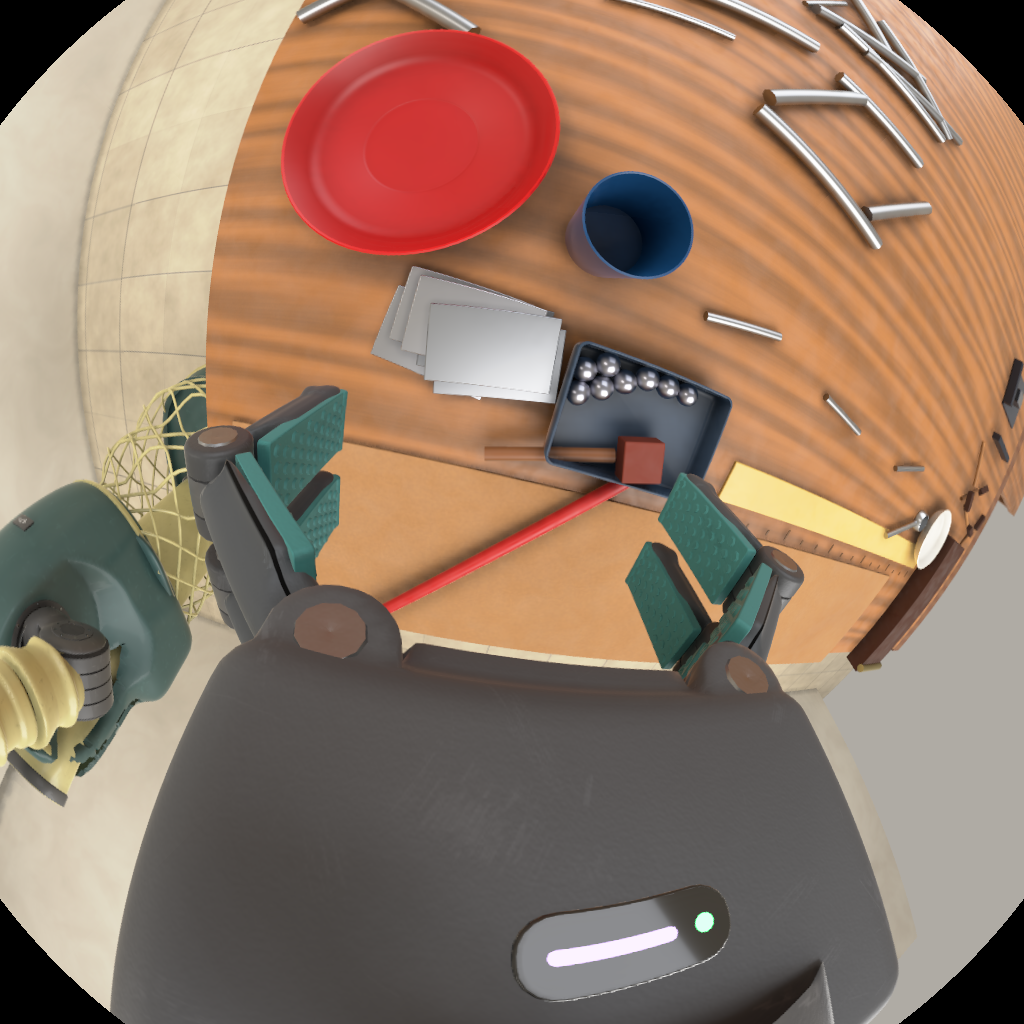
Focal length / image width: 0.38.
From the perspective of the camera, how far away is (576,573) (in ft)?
1.73

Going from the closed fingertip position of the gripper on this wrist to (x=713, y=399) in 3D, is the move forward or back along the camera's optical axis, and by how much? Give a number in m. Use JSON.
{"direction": "forward", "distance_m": 0.259}

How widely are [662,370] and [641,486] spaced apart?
127 millimetres

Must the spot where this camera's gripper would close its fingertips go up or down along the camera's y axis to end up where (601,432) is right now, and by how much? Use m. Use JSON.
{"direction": "up", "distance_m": 0.082}

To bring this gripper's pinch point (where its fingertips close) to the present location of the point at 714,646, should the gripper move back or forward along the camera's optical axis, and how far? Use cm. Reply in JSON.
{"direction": "back", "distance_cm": 7.8}

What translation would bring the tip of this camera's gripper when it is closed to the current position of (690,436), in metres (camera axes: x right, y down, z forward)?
(0.208, -0.082, 0.279)

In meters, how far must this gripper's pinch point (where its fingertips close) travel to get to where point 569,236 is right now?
0.29

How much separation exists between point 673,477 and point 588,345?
7.25 inches

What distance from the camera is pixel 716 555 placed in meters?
0.10

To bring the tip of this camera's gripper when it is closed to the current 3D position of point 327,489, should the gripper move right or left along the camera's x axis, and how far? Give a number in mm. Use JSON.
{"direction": "left", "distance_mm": 56}

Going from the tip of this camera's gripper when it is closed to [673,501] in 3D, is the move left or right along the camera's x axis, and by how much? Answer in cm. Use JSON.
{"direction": "right", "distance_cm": 5.8}

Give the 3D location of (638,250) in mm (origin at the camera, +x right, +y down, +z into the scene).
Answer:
(127, -262, 312)

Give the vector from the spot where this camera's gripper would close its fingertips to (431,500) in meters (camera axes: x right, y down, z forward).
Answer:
(-0.095, -0.009, 0.329)

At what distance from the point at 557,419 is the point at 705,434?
18.1 centimetres

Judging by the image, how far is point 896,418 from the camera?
0.41m

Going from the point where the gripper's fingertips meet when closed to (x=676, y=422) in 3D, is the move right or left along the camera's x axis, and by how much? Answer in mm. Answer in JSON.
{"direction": "right", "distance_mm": 188}

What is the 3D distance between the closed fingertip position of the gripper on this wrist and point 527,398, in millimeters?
287

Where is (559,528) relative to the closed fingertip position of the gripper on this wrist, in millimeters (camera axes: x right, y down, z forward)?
(62, 26, 357)

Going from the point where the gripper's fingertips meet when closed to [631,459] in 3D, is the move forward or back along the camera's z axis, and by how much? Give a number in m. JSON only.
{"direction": "forward", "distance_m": 0.250}

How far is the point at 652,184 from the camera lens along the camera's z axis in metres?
0.21
